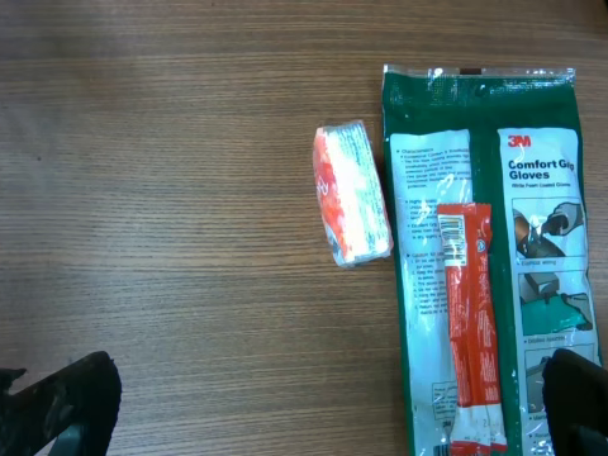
**camera to the point at [314, 190] distance pls**
26.3 cm

**Estimate depth: the point at [357, 70].**
27.2 cm

**please estimate depth for the point at [394, 112]**
26.3 cm

**Camera-to-point at [607, 62] range?**
28.0 cm

**What's the spatial distance between the point at [357, 70] and the point at [516, 185]?**
12.7 cm

